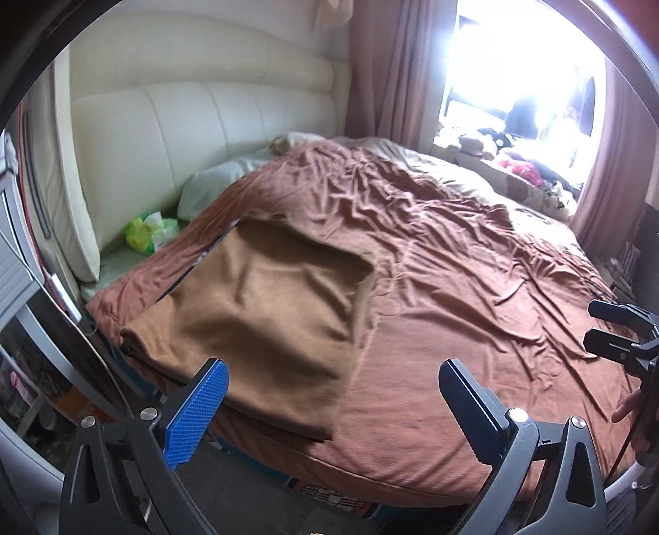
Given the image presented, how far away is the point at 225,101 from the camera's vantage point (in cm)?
58.3

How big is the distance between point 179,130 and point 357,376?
0.69 meters

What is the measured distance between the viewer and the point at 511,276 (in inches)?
23.33

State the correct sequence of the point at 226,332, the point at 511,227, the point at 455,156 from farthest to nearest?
1. the point at 455,156
2. the point at 511,227
3. the point at 226,332

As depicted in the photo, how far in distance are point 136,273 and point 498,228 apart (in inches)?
42.63

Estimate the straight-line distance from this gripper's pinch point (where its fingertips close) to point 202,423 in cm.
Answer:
7.4

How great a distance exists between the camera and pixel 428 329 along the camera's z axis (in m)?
0.39

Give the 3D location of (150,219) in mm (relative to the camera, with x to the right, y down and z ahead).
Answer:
(-410, -149, 454)

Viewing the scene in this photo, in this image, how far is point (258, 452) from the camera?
0.22 meters

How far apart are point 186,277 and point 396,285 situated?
0.36 meters

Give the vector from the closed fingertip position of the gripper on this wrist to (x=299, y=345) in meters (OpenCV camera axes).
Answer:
(-0.031, 0.025, 0.116)

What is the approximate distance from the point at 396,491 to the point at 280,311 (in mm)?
247

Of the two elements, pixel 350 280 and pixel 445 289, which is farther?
pixel 445 289

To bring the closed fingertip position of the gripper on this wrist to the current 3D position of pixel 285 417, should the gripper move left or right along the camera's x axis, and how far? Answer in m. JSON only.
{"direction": "left", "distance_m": 0.038}

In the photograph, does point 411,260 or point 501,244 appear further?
point 501,244

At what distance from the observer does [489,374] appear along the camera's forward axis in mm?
328

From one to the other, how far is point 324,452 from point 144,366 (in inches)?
9.59

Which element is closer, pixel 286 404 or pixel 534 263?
pixel 286 404

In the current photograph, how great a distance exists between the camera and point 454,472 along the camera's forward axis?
0.676ft

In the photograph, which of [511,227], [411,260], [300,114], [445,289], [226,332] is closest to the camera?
[226,332]

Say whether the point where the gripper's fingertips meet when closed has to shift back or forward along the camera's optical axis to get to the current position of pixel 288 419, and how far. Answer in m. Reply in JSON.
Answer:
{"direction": "forward", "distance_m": 0.060}

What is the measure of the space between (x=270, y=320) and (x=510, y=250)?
0.78m

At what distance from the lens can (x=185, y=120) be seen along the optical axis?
481 millimetres

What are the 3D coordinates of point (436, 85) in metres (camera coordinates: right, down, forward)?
(0.679, -1.294, 1.151)

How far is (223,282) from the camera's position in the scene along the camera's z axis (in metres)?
0.33

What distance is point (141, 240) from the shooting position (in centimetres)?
43.0

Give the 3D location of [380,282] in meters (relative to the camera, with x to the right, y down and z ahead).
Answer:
(0.093, -0.006, 0.470)
